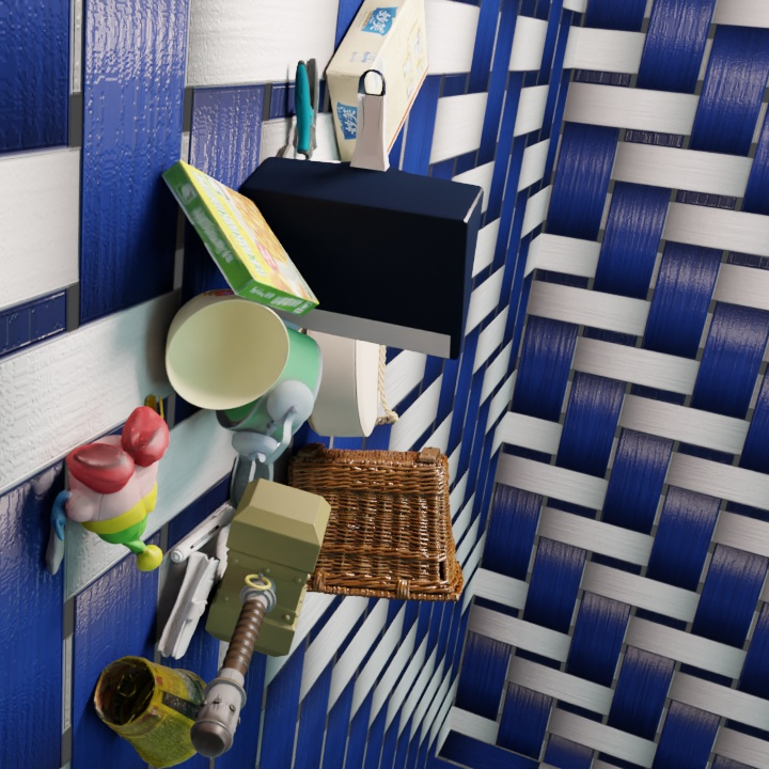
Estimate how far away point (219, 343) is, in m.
0.898
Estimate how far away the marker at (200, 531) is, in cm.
109.6
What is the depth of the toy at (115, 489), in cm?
82.9
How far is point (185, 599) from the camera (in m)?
1.056
